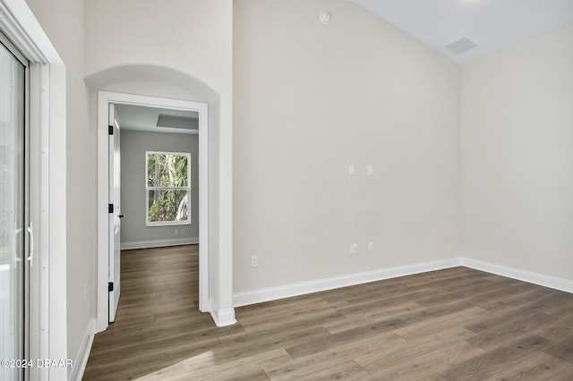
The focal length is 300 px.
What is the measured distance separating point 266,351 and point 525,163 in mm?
4103

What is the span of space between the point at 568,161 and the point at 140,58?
15.9ft

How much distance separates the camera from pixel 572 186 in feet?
12.0

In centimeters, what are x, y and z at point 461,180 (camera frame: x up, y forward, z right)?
(16, 485, 279)

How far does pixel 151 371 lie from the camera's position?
212 cm

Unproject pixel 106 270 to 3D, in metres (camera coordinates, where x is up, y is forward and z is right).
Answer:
(-0.74, 2.80, -1.66)

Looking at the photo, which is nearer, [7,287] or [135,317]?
[7,287]

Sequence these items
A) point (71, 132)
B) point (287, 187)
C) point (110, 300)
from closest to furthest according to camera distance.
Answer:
point (71, 132)
point (110, 300)
point (287, 187)

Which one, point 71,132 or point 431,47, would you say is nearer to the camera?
point 71,132

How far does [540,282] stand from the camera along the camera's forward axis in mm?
3941

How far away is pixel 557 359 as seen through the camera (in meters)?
2.28

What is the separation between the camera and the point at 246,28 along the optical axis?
10.8 feet

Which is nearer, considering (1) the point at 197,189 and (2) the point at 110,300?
(2) the point at 110,300

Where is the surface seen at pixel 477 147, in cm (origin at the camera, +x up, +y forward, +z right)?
(66, 463, 291)

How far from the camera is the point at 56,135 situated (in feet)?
5.80

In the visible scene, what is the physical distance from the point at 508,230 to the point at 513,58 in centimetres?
238

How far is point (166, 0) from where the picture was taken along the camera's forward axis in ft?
8.65

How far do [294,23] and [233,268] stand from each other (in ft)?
9.45

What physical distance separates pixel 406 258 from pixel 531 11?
339cm

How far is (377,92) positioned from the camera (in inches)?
162

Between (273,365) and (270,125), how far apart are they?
235 cm

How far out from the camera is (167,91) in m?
2.97

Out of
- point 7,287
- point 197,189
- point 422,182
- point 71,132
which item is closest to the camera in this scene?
point 7,287
